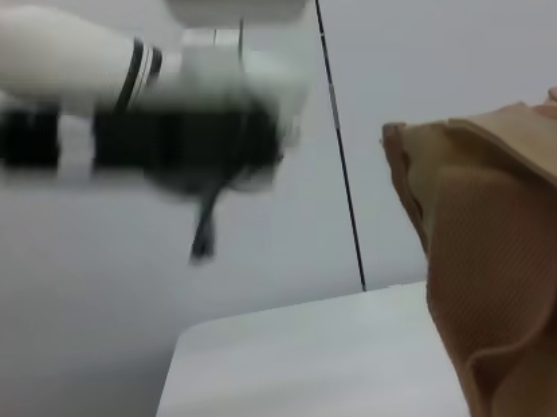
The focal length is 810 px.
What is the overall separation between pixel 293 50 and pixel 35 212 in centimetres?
29.3

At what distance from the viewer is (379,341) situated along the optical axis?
685mm

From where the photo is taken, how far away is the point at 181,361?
727 millimetres

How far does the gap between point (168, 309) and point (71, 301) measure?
9.3cm

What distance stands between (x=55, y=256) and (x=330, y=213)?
27.1 centimetres

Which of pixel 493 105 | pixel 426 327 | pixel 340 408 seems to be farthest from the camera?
pixel 493 105

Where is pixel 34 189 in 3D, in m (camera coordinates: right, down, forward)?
(-0.232, -0.018, 0.794)

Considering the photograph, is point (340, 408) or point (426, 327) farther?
point (426, 327)

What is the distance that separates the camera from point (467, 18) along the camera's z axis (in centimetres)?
78.3

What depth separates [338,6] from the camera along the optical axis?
0.781 meters

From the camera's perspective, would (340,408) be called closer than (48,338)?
Yes

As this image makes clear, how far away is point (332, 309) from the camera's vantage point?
78.7cm

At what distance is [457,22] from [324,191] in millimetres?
212

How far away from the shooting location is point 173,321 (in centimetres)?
82.4

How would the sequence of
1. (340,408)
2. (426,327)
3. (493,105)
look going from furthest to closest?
(493,105) → (426,327) → (340,408)

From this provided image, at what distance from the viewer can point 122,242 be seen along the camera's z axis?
80.7cm

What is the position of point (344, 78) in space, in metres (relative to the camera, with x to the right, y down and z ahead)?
(0.065, -0.128, 0.794)

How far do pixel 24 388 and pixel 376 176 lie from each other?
1.329 feet

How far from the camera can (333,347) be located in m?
0.691

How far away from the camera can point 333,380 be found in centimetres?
62.8

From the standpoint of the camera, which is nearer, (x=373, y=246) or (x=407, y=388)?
(x=407, y=388)

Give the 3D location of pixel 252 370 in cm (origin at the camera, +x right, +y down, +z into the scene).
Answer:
(-2.1, 13.3, 67.5)

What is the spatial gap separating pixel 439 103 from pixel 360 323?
235 millimetres
